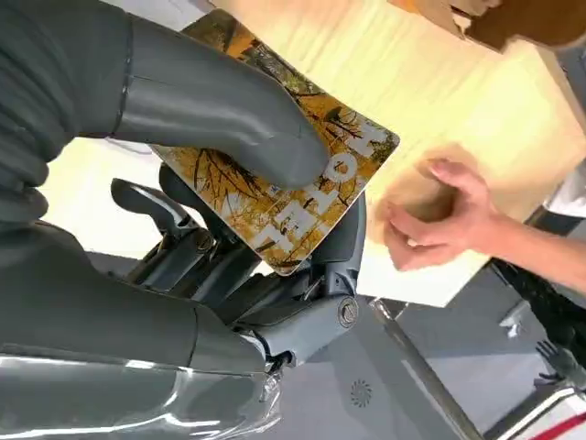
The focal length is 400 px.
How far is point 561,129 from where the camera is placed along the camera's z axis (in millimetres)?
397

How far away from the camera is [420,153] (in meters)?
0.355

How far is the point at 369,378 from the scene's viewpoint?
1.335m

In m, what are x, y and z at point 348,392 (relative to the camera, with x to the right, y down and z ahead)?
(0.198, 0.612, 1.383)

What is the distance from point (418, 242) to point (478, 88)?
5.56 inches

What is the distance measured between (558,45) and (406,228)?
221 mm

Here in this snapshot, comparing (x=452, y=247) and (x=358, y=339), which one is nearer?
(x=452, y=247)

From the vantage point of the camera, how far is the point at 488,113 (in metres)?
0.350

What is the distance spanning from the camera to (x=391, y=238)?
368mm

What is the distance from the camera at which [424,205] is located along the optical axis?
39.7 cm

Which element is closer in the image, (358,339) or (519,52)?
(519,52)

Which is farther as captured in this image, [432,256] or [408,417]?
[408,417]

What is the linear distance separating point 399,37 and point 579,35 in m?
0.149

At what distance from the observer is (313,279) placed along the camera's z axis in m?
0.128

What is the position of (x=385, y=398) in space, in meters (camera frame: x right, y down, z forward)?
(0.304, 0.582, 1.265)

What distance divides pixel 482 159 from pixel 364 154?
1.085ft

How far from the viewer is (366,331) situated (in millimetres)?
1463

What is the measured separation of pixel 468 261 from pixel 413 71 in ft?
1.061

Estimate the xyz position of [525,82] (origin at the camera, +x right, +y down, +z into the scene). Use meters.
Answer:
(0.204, -0.120, 0.333)

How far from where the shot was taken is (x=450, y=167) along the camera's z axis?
350mm

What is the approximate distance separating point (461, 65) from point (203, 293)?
0.277 meters
